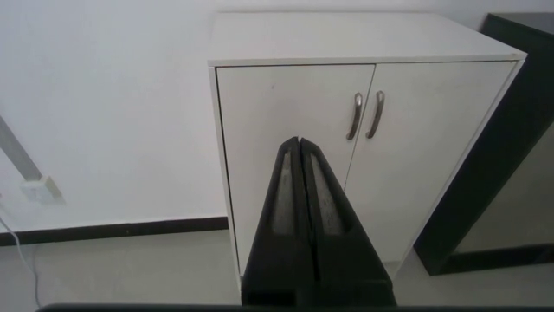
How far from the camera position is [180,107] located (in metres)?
0.726

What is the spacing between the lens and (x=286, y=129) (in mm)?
473

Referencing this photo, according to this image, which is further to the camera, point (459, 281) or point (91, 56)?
point (459, 281)

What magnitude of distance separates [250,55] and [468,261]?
1.000m

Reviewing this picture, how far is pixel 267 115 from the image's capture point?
448 millimetres

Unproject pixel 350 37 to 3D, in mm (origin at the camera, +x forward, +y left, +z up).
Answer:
(477, -124, 205)

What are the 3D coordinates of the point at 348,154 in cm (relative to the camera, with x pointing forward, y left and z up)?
(53.4, -13.6, 1.0)

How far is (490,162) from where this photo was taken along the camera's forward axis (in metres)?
0.679

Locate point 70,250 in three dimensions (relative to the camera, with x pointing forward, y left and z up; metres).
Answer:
(0.981, 0.712, -0.315)

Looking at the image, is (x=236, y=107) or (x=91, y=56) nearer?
(x=236, y=107)

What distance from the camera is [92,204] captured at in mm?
912

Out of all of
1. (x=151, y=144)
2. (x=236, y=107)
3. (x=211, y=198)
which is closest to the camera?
(x=236, y=107)

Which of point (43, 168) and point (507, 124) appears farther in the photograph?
point (43, 168)

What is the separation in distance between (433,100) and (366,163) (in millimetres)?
160

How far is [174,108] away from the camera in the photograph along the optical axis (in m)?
0.727

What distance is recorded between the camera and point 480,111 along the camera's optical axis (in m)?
0.509

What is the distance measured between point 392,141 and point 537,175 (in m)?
0.426

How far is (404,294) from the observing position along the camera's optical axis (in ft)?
3.033

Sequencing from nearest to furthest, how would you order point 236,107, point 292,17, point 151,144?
point 236,107, point 292,17, point 151,144

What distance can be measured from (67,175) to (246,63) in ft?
2.426

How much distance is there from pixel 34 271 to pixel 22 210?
21.1 cm

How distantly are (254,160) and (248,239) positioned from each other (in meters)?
0.245

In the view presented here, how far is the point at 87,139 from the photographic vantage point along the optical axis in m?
0.759
